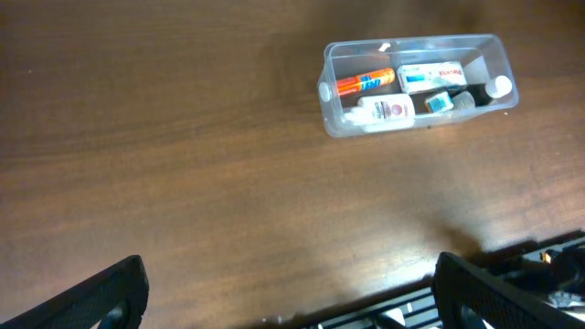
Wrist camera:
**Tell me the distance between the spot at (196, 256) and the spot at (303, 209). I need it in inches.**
7.0 inches

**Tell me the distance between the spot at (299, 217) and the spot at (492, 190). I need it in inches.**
14.8 inches

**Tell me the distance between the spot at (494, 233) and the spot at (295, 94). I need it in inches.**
17.4 inches

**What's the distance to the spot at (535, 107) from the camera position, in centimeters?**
61.7 centimeters

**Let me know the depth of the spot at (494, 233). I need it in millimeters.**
541 millimeters

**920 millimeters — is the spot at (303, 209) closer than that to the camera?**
yes

